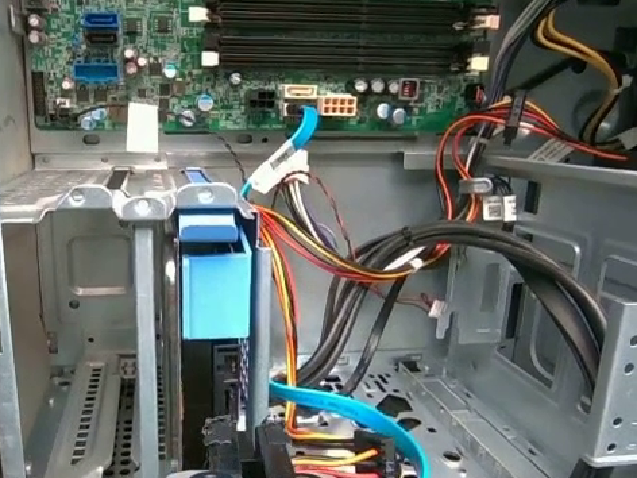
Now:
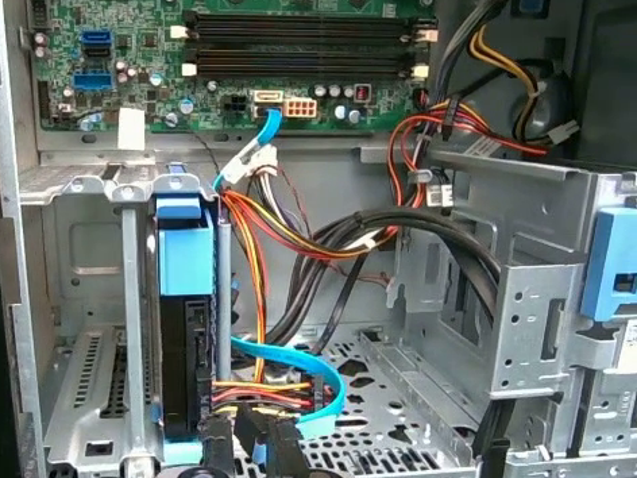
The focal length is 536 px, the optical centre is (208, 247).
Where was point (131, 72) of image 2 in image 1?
[141, 61]
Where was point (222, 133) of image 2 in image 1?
[245, 133]
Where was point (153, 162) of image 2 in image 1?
[165, 167]
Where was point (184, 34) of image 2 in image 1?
[204, 17]
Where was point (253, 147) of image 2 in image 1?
[286, 151]
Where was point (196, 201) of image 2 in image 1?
[231, 219]
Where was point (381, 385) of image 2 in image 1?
[430, 429]
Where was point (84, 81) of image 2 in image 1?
[86, 72]
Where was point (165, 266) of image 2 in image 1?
[189, 302]
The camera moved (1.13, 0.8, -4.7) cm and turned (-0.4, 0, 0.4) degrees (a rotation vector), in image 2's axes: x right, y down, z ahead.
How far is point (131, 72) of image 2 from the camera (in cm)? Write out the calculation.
In image 1: (141, 61)
Lens distortion: small
Without the rotation = (141, 61) rotated by (0.4, 0, -0.4) degrees = (140, 57)
Parallax in y = 57 - 72 = -15 px
Pixels from centre = 57 - 247 = -190 px
Depth = (focal length * move down - pixels from centre * move ahead) / parallax = (536 * 0.8 - (-190) * (-4.7)) / (-15) = (428.8 - 893) / (-15) = -464.2 / (-15) = 30.9 cm
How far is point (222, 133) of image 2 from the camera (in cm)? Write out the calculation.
In image 1: (245, 133)
Lens distortion: small
Without the rotation = (245, 133) rotated by (0.4, 0, -0.4) degrees = (244, 129)
Parallax in x = 244 - 222 = 22 px
Pixels from centre = 244 - 208 = 36 px
Depth = (focal length * move right - pixels from centre * move ahead) / parallax = (536 * 1.13 - 36 * (-4.7)) / 22 = (605.68 - (-169.2)) / 22 = 774.88 / 22 = 35.2 cm
